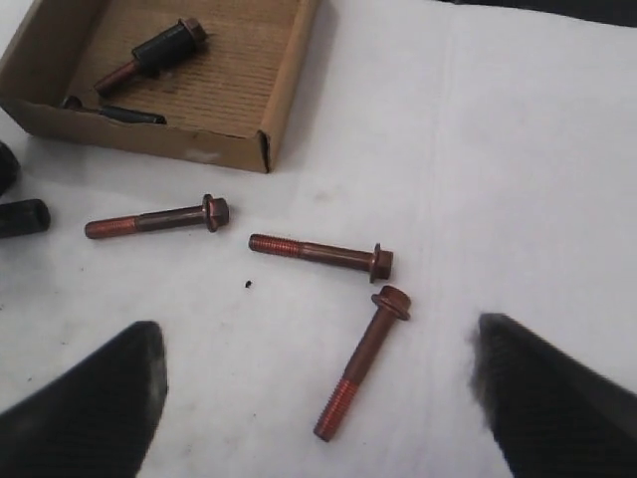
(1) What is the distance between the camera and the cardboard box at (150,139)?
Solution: 26.3 cm.
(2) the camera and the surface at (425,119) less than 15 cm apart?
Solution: Nope.
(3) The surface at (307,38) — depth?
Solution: 29.7 cm.
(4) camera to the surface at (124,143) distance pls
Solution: 27.4 cm.
